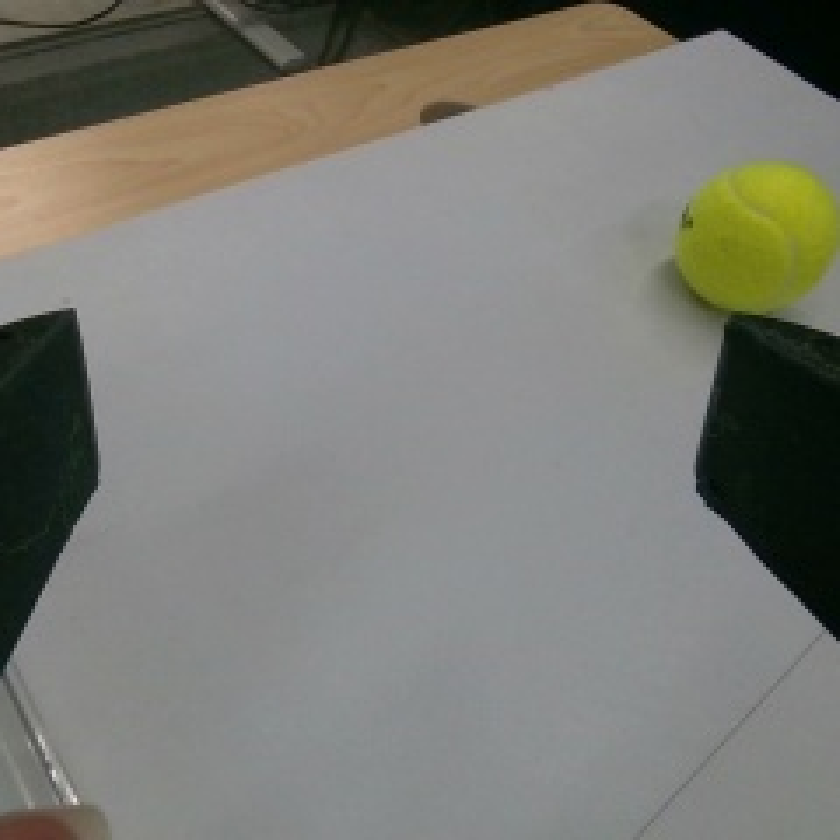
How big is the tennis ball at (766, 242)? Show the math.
Physical size ≈ 6.3 cm
Opposite edges: (706, 182), (810, 286)
Size in the image = sqrt((810 - 706)^2 + (286 - 182)^2) = 147 px
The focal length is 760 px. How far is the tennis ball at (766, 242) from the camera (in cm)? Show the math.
Depth = focal length * physical size / size in the image = 760 * 6.3 / 147 = 32.6 cm
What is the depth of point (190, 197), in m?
0.352
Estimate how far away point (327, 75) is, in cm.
48.0
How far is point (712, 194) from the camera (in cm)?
33.4
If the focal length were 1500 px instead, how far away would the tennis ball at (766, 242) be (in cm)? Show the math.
Depth = focal length * physical size / size in the image = 1500 * 6.3 / 147 = 64.3 cm
